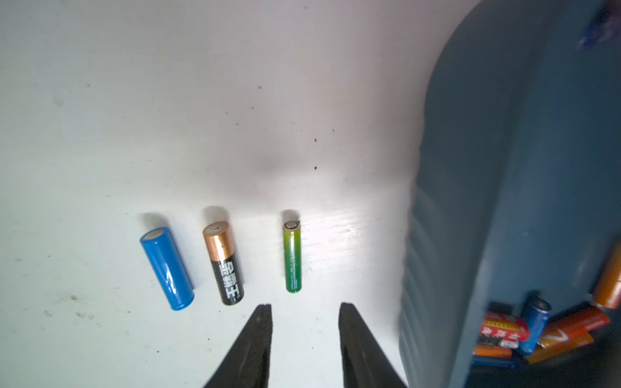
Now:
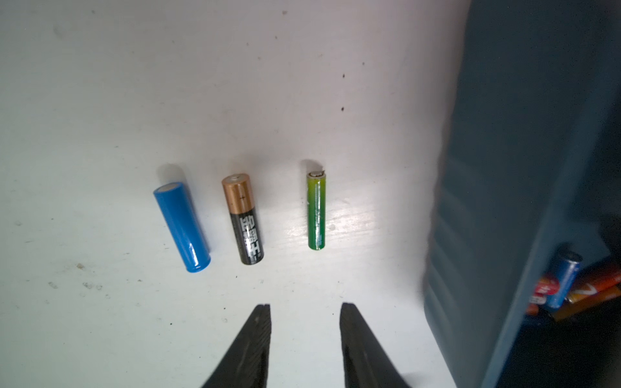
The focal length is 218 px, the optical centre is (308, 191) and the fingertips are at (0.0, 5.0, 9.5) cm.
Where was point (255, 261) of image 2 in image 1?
[234, 302]
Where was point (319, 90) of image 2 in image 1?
[293, 152]
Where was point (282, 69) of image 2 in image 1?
[258, 133]
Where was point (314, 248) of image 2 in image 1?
[291, 291]
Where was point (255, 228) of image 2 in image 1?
[234, 272]
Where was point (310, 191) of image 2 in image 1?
[285, 241]
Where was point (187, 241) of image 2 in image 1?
[171, 281]
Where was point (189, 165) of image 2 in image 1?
[173, 213]
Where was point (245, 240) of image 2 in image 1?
[225, 283]
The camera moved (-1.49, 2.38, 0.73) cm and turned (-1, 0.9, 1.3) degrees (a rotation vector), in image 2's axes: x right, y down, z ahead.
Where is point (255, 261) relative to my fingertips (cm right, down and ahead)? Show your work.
Same point in image 1: (234, 302)
Lens distortion: small, but non-square pixels can throw off triangulation
Depth ≈ 12.3 cm
Right of the camera ≈ -3.0 cm
Down from the camera ≈ 3.7 cm
Offset = (right, down, depth) - fingertips = (-3.0, 3.7, 12.3) - (0.0, 5.0, 9.5) = (-3.0, -1.3, 2.8) cm
Between the fingers? no
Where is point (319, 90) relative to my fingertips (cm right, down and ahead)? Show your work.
Same point in image 1: (293, 152)
Lens distortion: small
Corrected for the turn = (293, 152) rotated by (1, -0.9, -1.3) degrees = (289, 148)
Shift in y = 148 - 90 = 58 px
Pixels from centre = 148 - 191 = -43 px
Depth = (focal length * move down - pixels from centre * move ahead) / shift = (218 * 2.38 - (-43) * 0.73) / 58 = (518.84 - (-31.39)) / 58 = 550.23 / 58 = 9.5 cm
Right of the camera ≈ 0.5 cm
Down from the camera ≈ -4.1 cm
Offset = (right, down, depth) - fingertips = (0.5, -4.1, 9.5) - (0.0, 5.0, 9.5) = (0.5, -9.1, 0.0) cm
Between the fingers? no
